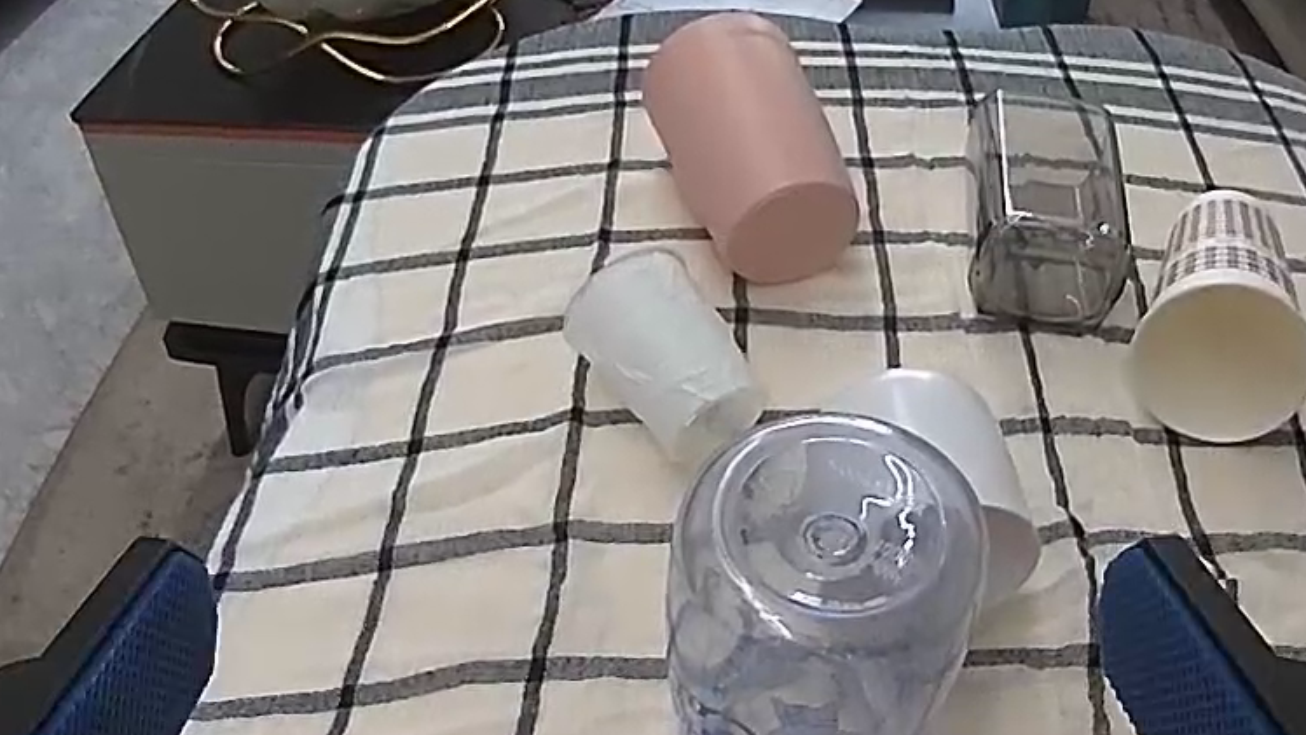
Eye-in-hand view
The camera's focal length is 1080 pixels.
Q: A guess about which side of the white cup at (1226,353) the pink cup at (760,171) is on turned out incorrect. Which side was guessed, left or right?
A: right
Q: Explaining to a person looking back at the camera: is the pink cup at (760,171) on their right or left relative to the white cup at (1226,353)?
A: right
